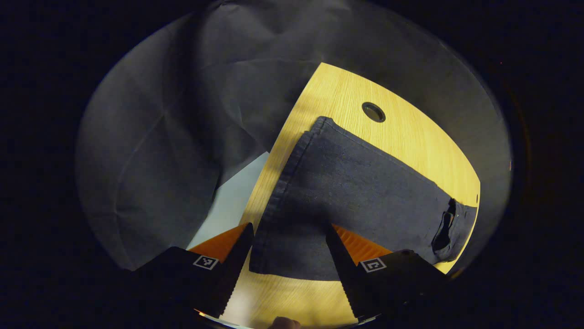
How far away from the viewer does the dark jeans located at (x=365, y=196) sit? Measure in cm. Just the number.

19.2

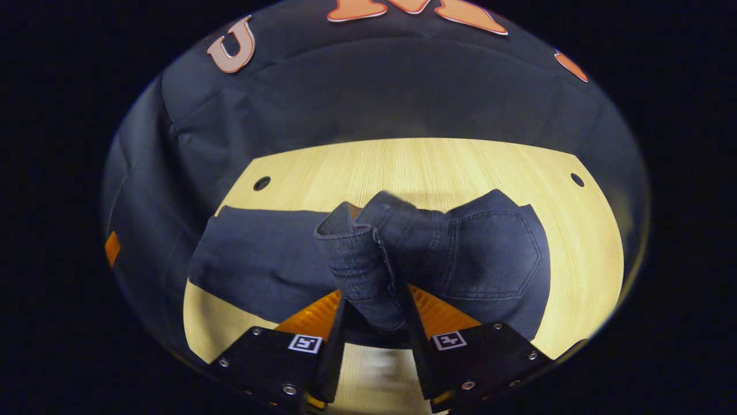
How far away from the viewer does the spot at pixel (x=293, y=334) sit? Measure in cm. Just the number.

6.7

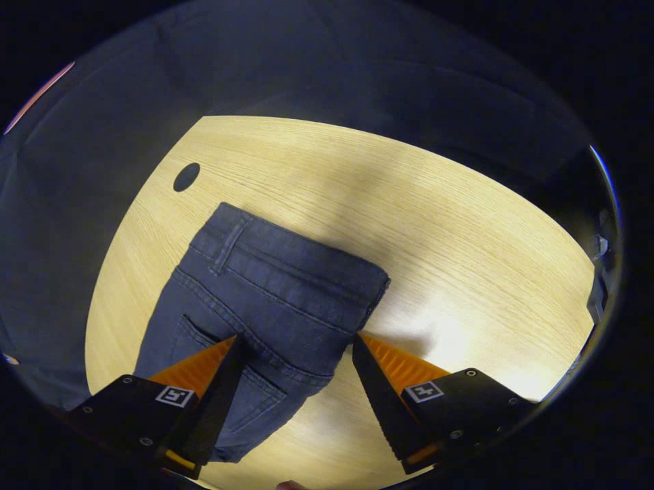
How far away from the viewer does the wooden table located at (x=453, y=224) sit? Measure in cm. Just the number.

16.1

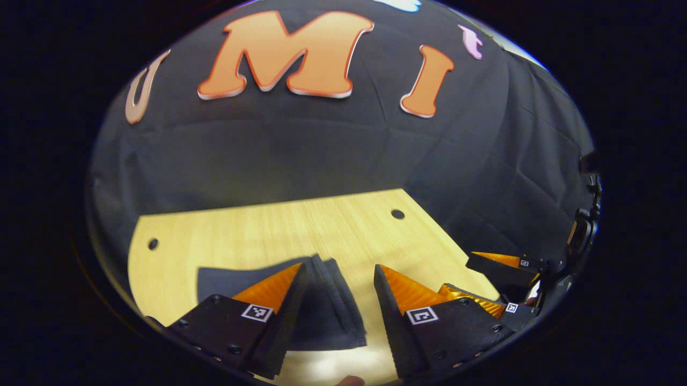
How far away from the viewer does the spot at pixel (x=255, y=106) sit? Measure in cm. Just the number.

25.3

